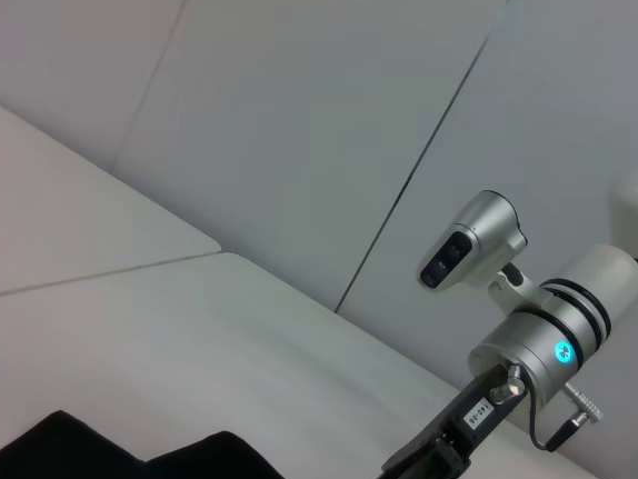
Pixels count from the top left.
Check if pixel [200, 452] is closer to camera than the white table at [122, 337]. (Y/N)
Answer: Y.
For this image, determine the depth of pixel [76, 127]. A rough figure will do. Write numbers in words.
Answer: Thirty-eight inches.
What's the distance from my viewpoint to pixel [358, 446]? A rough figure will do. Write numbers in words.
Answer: Twenty-three inches.
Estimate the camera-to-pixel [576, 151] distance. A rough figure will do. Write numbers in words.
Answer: Thirty-one inches.
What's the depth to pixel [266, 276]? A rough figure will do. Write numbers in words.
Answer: Thirty-four inches.
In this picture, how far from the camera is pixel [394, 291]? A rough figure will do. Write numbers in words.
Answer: Thirty-four inches.
